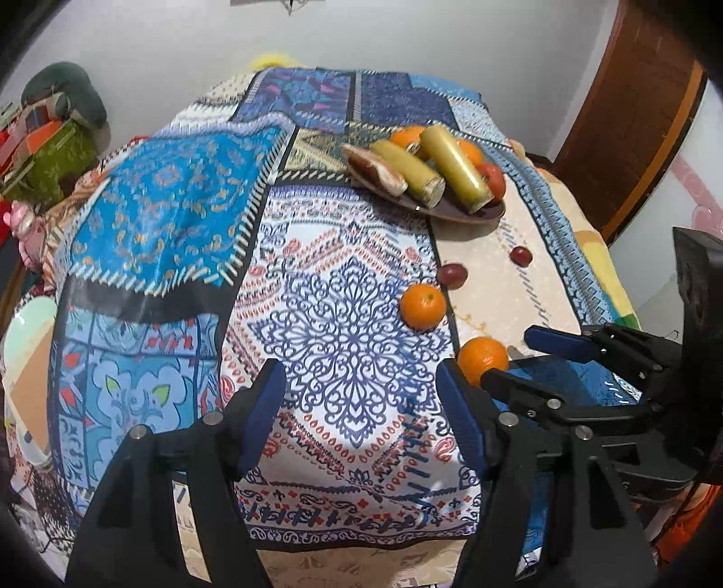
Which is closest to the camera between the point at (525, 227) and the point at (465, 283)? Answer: the point at (465, 283)
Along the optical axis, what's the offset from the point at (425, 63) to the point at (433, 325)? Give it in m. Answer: -0.845 metres
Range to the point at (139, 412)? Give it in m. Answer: 0.138 metres
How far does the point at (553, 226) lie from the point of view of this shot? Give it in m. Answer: 0.319 metres
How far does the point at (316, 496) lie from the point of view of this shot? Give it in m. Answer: 0.115 metres
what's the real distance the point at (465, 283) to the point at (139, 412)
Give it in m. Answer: 0.287 metres
